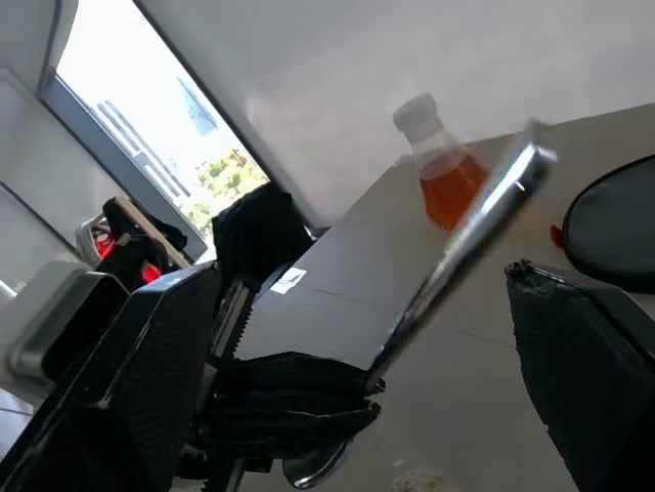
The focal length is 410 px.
What is the distance between the camera and pixel (289, 413) in centimeters? The scene depth at pixel (289, 413) is 14.5 cm.
how far is pixel (510, 285) from pixel (609, 51) in real life
(Unit: centimeters) Pixel (609, 51) and pixel (510, 285) sit about 79.0 cm from each other.
depth from camera for pixel (20, 314)
(Unit: centimeters) Along the camera's viewing axis, pixel (20, 314) is 15.0 cm out.
Are the camera and pixel (415, 467) more than 20 cm apart? (yes/no) yes
Along the viewing direction, how far away is pixel (510, 285) in centimeters? The camera sees pixel (510, 285) at a depth of 10.0 cm.
camera to pixel (191, 366) distance pls
(Unit: centimeters) Measured from the camera, pixel (191, 366) is 8.1 cm away.
Pixel (259, 441) or pixel (609, 51), which one's closer? For pixel (609, 51) versus pixel (259, 441), closer to the camera is pixel (259, 441).
